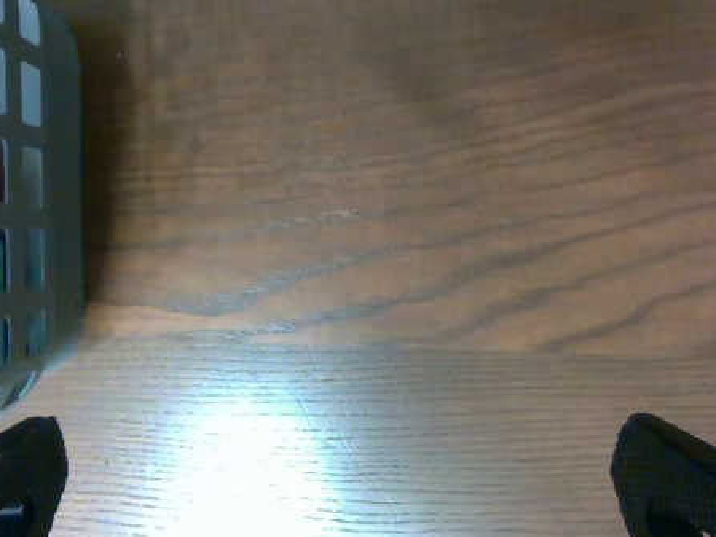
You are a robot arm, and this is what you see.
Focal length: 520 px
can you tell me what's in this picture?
it's a close view of a brown wooden surface with a shiny patch of light, part of a grey plastic basket with holes on the left, and two black gripper tips at the bottom corners.
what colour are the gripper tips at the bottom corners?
the gripper tips are black.
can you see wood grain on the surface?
yes, it's clearly visible
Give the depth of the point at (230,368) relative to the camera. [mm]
265
